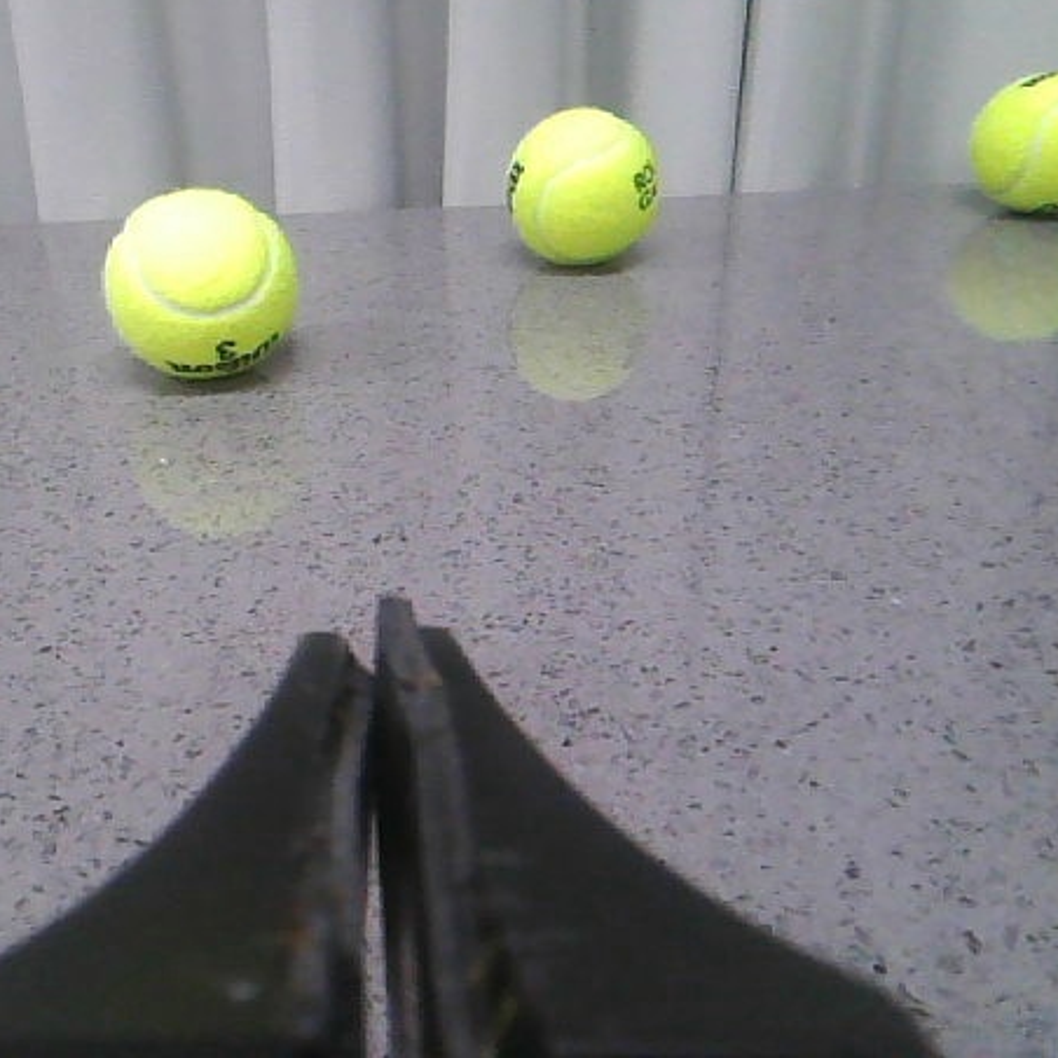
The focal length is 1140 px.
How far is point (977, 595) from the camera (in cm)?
27.3
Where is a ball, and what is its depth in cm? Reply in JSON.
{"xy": [197, 272], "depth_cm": 40.4}
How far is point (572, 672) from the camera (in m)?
0.256
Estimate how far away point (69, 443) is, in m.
0.394
